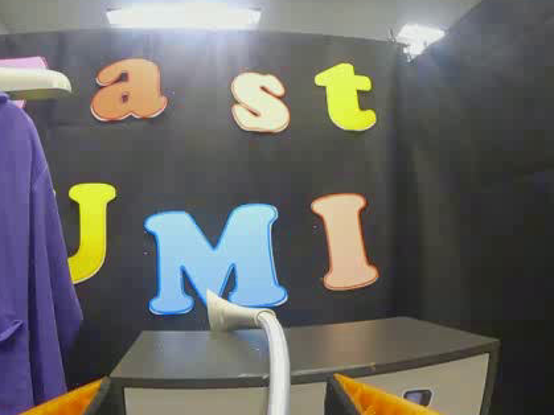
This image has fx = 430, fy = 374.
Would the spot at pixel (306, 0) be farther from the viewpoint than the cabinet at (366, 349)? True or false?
true
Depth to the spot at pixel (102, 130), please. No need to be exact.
About 1141 mm from the camera.
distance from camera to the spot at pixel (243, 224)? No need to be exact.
Maybe 1142 mm.
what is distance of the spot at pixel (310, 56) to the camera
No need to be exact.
Estimated at 1388 mm.
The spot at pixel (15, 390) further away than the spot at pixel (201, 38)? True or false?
false
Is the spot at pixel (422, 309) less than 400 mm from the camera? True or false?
false
